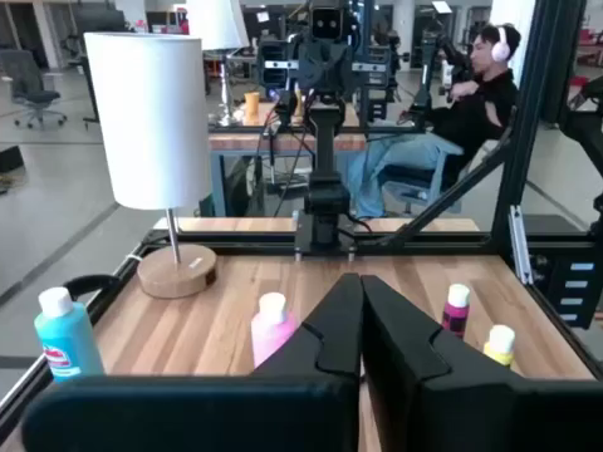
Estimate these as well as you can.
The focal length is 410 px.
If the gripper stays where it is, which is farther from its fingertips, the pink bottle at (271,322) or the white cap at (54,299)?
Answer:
the white cap
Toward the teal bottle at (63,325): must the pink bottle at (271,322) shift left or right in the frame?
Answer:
left
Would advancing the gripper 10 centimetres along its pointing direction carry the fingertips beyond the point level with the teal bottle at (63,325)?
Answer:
no
